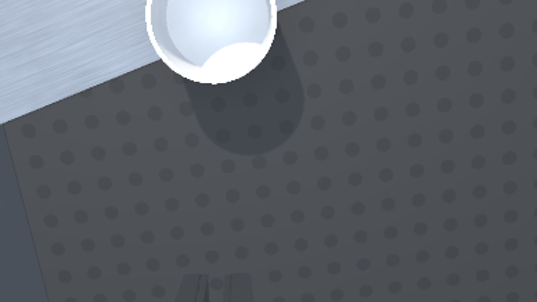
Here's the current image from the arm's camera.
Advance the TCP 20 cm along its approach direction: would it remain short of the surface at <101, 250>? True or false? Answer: True.
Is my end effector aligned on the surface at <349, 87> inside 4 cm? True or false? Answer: False.
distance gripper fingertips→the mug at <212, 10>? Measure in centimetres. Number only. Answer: 36.1
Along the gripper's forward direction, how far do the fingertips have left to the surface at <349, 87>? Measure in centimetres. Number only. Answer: 35.7
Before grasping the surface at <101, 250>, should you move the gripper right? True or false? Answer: False.
